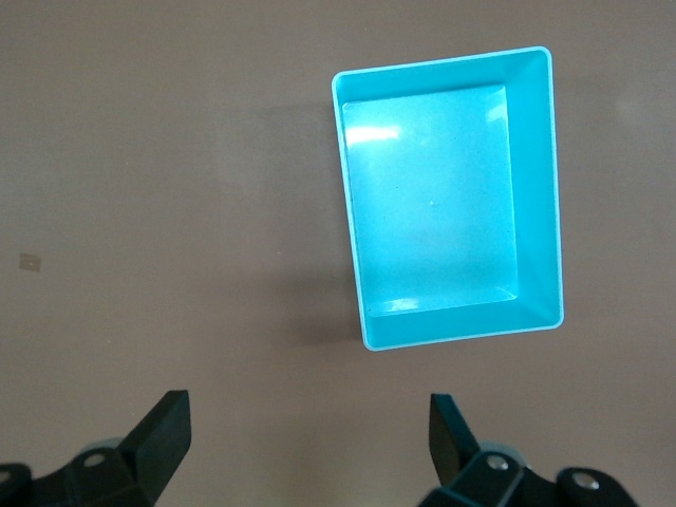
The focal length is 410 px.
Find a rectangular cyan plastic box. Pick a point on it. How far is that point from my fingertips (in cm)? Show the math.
Where the fingertips would meet: pixel (313, 403), depth: about 16.4 cm
Rectangular cyan plastic box: pixel (447, 142), depth: about 54.3 cm
Ahead = object depth - fingertip depth = 54.3 - 16.4 = 37.9 cm
Right of the fingertips: about 15.3 cm
Down from the fingertips: about -21.0 cm
Distance = sqrt(ahead^2 + right^2 + down^2) = sqrt(37.9^2 + 15.3^2 + (-21.0)^2) = 46.0 cm
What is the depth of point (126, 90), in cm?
53.7
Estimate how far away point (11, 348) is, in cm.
58.7
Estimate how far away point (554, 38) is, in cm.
52.7
